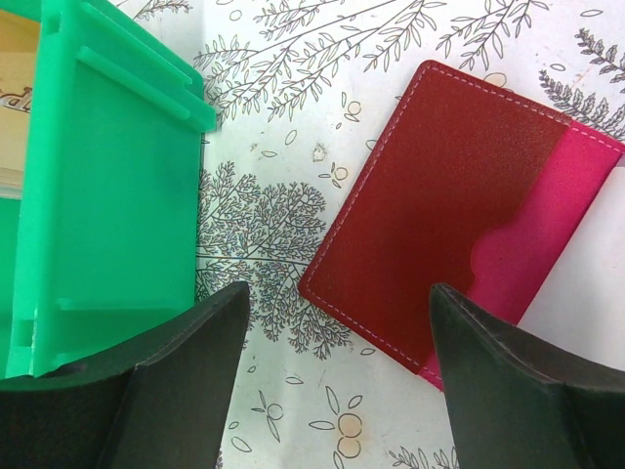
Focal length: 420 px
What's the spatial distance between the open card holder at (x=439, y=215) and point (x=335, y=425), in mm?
approximately 90 mm

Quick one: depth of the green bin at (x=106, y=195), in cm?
approximately 14.4 cm

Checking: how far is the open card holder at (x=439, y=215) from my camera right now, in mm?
approximately 152 mm

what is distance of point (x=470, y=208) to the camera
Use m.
approximately 0.148 m

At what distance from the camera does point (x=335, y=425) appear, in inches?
approximately 6.3 in

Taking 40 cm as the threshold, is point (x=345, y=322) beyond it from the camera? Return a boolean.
false

